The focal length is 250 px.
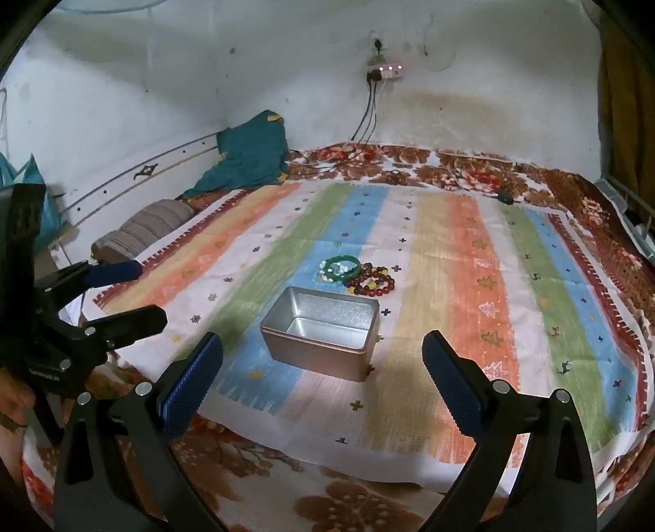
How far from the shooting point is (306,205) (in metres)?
0.78

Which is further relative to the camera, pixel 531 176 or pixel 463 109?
pixel 463 109

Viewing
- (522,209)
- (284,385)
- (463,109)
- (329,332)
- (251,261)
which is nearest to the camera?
(284,385)

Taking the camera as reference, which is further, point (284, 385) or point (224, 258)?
point (224, 258)

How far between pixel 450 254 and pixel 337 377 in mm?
360

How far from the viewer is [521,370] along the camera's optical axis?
0.867 ft

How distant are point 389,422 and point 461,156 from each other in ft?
3.47

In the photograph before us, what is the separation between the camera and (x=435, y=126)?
915mm

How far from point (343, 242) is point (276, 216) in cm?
25.2

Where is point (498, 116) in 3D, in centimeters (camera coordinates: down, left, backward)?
(-65.4, -74.4, -75.7)

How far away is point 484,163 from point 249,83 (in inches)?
49.85

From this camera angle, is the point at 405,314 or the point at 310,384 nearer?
the point at 310,384

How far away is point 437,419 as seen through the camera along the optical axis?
23.7 centimetres

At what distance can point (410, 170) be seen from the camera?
3.017ft

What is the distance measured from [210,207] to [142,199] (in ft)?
1.27

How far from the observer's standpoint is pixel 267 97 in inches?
43.48

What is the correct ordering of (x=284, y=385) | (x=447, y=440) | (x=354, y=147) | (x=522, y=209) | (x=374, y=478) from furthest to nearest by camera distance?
(x=354, y=147) → (x=522, y=209) → (x=284, y=385) → (x=447, y=440) → (x=374, y=478)

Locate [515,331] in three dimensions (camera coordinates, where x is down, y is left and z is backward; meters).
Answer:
(0.107, -0.313, -0.324)

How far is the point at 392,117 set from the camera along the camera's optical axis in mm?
968

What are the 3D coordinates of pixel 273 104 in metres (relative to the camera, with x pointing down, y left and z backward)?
(-0.865, 0.284, -1.121)

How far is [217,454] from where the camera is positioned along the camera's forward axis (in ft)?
0.60

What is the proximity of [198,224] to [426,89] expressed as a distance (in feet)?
3.51

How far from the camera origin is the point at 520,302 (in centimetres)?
37.1
